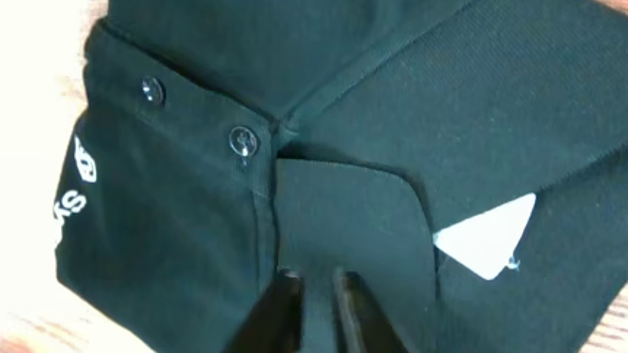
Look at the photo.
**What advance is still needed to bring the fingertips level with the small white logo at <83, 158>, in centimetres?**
12.5 centimetres.

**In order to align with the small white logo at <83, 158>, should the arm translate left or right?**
Left.

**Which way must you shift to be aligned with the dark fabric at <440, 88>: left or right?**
Right.

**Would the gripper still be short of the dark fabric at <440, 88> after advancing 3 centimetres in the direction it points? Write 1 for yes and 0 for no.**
1

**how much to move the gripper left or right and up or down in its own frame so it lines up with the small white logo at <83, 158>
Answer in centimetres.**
11.3 centimetres left, 4.0 centimetres down.

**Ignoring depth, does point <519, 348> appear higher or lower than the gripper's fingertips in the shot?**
Lower.

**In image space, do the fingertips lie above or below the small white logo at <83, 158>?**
Below.

